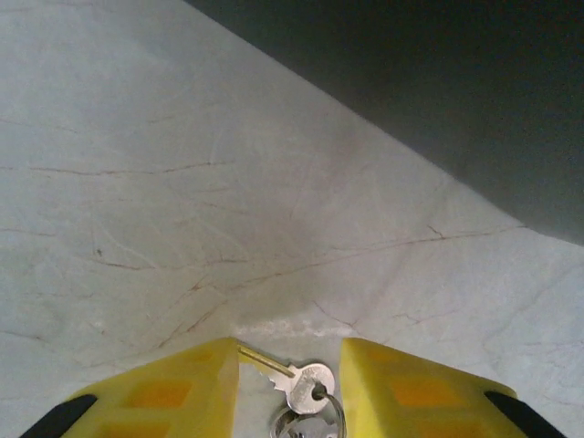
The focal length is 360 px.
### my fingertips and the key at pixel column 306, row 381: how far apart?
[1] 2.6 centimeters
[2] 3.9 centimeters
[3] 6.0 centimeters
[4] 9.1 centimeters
1

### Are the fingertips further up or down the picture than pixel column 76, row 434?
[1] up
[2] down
1

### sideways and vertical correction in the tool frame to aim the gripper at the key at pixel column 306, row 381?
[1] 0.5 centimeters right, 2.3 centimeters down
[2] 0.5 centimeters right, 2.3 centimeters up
1

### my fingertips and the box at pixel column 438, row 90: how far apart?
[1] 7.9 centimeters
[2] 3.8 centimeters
1

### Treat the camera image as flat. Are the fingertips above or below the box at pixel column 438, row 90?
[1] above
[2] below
2

